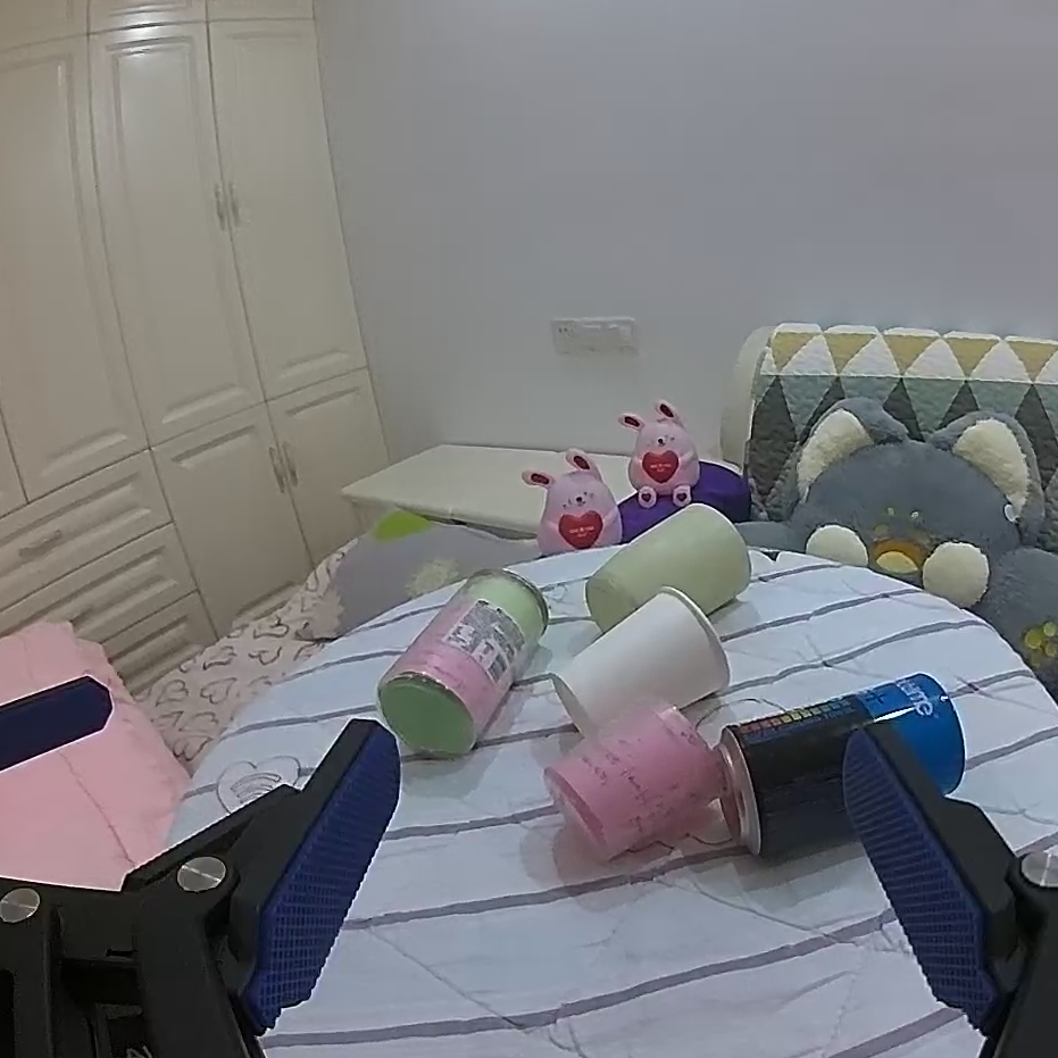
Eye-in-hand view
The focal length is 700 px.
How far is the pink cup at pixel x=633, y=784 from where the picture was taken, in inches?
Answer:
about 12.1in
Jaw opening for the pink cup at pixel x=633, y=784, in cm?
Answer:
about 7.2cm
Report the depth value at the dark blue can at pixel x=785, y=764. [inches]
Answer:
about 11.4in
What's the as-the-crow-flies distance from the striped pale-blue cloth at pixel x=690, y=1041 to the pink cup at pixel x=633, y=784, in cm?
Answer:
about 12.1cm
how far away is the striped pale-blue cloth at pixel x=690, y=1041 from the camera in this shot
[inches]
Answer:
about 8.7in
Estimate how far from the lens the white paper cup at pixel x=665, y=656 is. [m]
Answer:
about 0.392m
